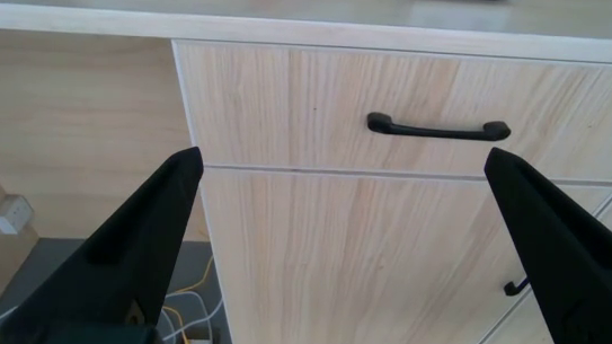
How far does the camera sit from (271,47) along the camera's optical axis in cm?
27.1

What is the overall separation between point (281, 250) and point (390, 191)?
0.157 metres

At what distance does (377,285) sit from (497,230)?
17.3 cm

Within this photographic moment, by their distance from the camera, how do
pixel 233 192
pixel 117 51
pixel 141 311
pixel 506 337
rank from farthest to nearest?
pixel 117 51, pixel 506 337, pixel 233 192, pixel 141 311

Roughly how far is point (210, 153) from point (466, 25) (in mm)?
235

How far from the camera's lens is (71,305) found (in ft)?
0.229

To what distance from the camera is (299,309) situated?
558mm

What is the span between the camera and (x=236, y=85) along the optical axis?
11.55 inches

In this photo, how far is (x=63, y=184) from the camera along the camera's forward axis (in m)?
1.115

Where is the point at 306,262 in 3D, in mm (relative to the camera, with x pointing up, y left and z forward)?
(-112, -1, 465)

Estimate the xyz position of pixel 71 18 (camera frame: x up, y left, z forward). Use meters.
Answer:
(0.104, 0.158, 0.261)

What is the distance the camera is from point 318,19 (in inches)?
10.42

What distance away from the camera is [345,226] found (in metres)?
0.413

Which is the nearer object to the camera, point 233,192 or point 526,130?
point 526,130

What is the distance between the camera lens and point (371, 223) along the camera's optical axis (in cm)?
40.9

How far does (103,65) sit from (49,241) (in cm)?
74.7

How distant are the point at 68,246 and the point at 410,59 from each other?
135.5cm

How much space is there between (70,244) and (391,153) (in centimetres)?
129.5

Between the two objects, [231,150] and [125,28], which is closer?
[125,28]

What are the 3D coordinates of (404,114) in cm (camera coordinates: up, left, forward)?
(4.7, -8.2, 30.8)

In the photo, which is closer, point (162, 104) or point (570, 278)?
point (570, 278)

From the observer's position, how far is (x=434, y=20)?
0.275 m

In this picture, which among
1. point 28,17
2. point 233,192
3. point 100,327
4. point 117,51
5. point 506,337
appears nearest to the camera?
point 100,327
